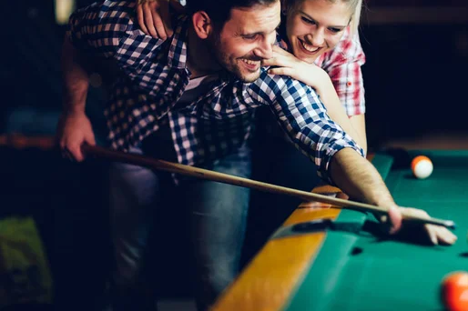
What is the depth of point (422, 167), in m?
2.420
